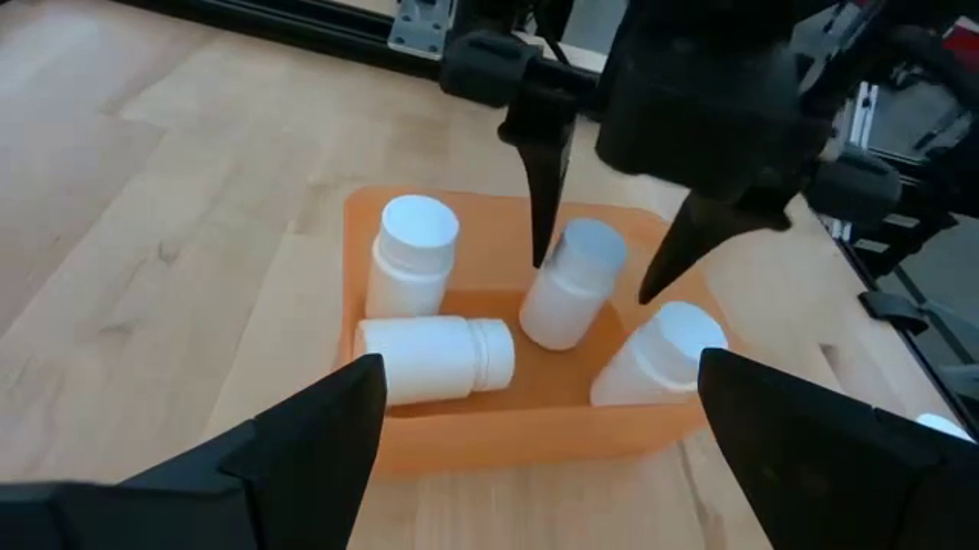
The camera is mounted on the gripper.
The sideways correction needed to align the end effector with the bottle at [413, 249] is 1.8 inches to the left.
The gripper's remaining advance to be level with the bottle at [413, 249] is 4.3 inches.
